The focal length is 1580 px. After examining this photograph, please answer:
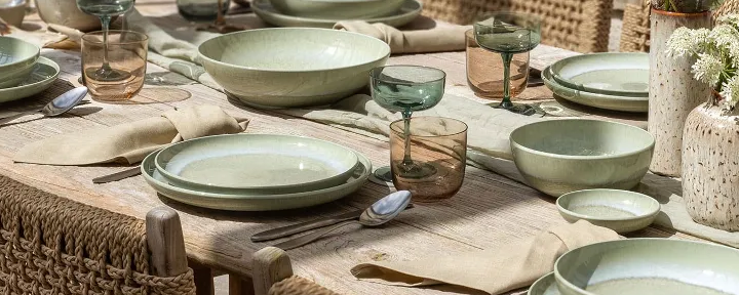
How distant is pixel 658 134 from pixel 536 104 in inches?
12.5

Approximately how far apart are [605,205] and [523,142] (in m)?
0.19

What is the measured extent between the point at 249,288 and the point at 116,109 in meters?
0.53

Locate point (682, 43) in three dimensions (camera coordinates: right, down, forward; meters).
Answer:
(0.35, -0.12, 1.78)

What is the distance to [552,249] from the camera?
1648mm

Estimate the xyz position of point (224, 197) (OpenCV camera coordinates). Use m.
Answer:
(-0.16, 0.06, 1.79)

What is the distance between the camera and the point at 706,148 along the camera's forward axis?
1.76m

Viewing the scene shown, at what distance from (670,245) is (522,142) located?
1.33 feet

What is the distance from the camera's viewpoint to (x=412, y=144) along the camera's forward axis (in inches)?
73.7

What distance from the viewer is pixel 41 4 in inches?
107

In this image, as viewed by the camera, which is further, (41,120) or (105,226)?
(41,120)

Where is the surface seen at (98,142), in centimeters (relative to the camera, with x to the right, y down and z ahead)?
(-35, -1, 203)

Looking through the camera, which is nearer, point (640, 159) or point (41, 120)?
point (640, 159)

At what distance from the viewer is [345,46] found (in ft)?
8.20

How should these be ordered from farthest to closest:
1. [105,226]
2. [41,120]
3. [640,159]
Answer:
1. [41,120]
2. [640,159]
3. [105,226]

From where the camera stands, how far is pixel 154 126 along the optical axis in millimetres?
2073

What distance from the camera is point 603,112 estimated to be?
2241 millimetres

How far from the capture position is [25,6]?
2767mm

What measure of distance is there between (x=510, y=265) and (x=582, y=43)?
1346mm

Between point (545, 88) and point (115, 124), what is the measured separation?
0.66 m

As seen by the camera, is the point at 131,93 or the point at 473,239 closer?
the point at 473,239

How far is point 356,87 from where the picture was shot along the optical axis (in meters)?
2.33

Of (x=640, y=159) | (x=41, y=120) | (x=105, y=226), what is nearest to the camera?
(x=105, y=226)
